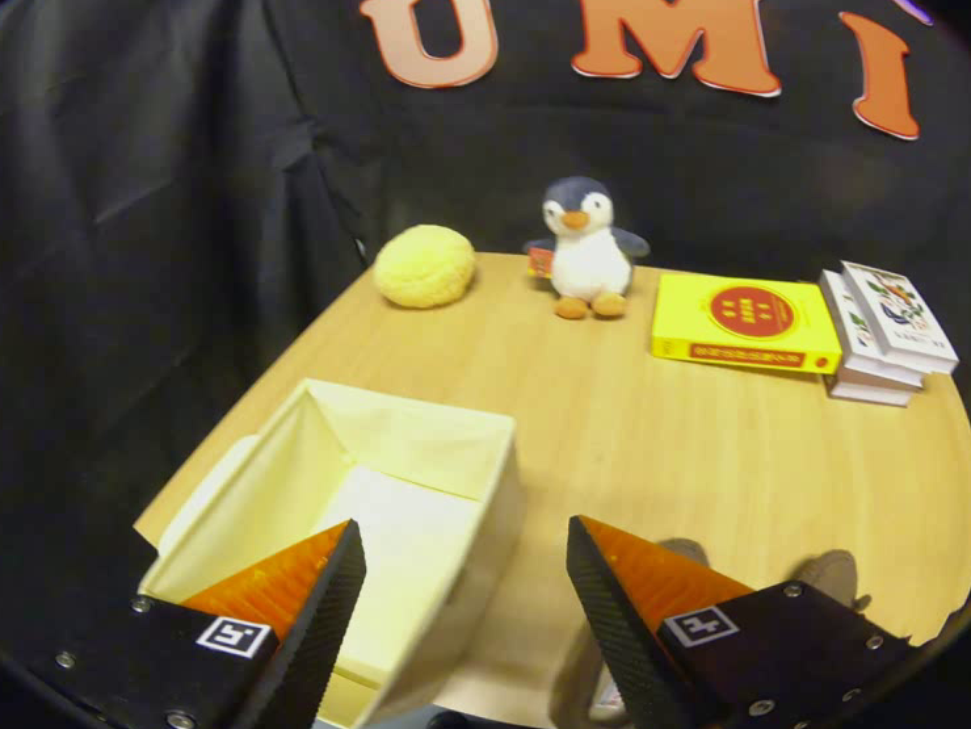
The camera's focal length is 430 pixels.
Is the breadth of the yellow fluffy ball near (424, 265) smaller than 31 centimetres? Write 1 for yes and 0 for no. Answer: 1
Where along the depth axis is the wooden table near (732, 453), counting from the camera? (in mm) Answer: 384
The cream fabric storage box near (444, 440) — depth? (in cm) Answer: 31.8
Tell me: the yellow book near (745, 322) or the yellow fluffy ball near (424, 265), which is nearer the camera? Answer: yellow book
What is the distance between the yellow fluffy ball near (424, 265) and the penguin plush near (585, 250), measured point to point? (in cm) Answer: 24.2
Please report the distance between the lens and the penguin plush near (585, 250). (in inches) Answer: 23.2
